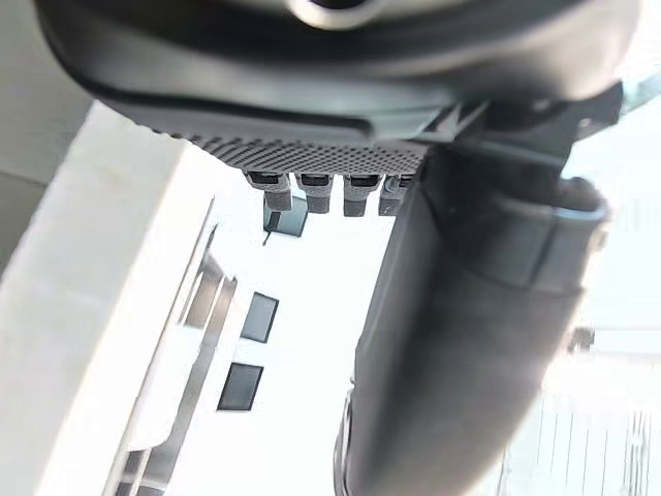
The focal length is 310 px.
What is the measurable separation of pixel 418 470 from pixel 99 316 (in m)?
0.162

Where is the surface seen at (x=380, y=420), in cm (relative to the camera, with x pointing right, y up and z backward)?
(0.7, -3.3, -6.5)

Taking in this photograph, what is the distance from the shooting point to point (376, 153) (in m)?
0.071

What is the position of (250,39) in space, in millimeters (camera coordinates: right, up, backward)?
(-12, 29, -39)

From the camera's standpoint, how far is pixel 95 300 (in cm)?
15.1

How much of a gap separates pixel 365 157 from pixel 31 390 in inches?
7.13

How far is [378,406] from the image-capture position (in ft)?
0.213

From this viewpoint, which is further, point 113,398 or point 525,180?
point 113,398

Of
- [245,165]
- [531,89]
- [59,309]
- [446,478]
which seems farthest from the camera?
[59,309]

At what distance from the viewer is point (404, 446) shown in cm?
6.4

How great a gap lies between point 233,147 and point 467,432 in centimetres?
8.4

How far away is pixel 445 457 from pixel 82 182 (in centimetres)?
20.3

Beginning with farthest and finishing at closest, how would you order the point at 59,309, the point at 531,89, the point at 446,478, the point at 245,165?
the point at 59,309 → the point at 245,165 → the point at 446,478 → the point at 531,89

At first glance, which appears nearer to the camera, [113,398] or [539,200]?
[539,200]

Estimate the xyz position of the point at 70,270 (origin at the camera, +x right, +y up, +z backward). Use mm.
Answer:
(-136, -4, -151)

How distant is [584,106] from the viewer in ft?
0.145

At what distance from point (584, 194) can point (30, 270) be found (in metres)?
0.213

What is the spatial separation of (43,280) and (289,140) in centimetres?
16.5

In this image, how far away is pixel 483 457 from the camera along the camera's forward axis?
0.208 ft

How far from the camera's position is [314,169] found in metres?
0.089

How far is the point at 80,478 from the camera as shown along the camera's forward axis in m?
0.148

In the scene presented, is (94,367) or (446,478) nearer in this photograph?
(446,478)

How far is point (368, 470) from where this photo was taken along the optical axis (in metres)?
0.072
